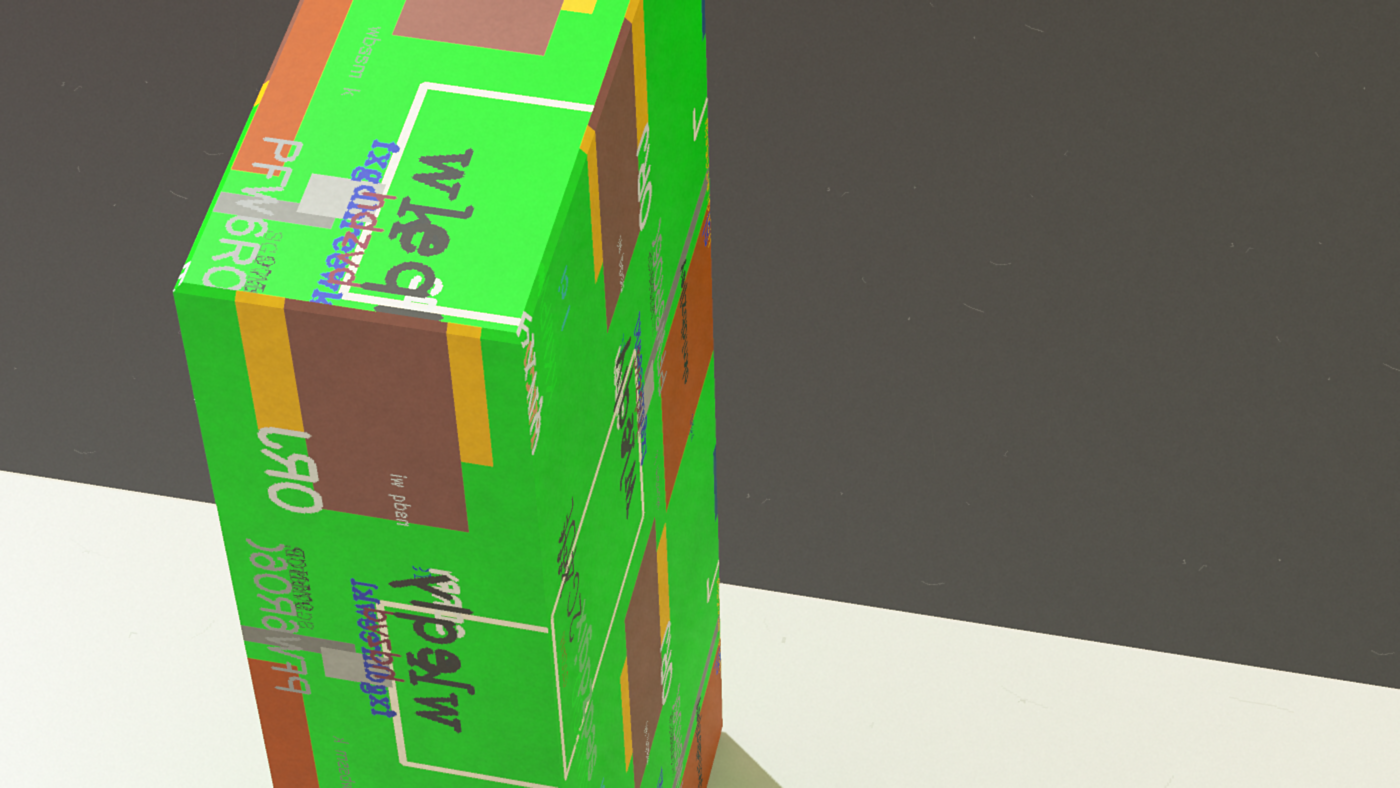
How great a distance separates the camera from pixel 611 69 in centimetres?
36.3

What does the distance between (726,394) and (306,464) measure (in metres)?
1.12

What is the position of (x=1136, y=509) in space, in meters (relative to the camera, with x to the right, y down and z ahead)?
(0.185, 0.049, 1.437)

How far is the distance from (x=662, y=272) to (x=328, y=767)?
0.07 m

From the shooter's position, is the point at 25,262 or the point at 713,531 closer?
the point at 713,531

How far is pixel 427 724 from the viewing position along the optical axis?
0.39 metres

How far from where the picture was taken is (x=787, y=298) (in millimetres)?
1521

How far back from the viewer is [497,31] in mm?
367

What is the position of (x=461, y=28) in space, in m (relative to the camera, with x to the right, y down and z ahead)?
(-0.026, -0.040, 0.367)

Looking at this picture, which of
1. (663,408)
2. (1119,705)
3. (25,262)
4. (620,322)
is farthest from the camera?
(25,262)

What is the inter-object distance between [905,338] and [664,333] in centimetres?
108.8

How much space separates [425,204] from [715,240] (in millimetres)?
1197

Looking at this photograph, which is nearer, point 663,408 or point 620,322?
point 620,322

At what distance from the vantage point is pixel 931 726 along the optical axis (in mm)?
526

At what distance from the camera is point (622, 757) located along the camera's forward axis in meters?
0.44

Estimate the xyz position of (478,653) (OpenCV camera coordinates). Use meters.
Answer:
(-0.025, 0.029, 0.380)

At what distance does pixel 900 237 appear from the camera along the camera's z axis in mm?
1544

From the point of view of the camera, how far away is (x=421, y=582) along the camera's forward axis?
1.221 ft

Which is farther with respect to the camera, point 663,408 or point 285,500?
point 663,408

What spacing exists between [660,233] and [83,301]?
115.5 cm

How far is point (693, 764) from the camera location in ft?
1.64

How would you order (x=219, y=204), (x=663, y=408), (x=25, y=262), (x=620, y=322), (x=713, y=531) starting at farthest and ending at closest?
(x=25, y=262) → (x=713, y=531) → (x=663, y=408) → (x=620, y=322) → (x=219, y=204)

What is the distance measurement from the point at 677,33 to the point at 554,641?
0.07m
